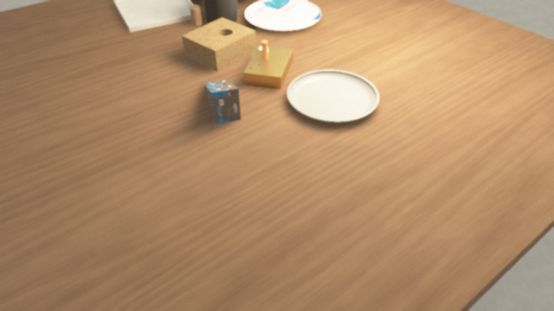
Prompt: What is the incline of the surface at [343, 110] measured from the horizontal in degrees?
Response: 0

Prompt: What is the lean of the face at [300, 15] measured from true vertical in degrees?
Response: 90

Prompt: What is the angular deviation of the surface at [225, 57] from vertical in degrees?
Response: 0

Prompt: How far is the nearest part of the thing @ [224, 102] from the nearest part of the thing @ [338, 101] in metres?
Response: 0.088

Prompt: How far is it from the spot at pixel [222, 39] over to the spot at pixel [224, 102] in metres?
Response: 0.209

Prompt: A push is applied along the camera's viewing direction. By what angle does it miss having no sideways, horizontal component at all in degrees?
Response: 48

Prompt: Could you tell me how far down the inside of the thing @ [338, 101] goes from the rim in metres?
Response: 0.011

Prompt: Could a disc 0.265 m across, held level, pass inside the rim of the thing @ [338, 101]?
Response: no

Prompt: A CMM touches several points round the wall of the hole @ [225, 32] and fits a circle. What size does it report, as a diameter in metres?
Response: 0.031

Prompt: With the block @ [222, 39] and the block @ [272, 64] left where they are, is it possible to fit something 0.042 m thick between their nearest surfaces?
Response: no

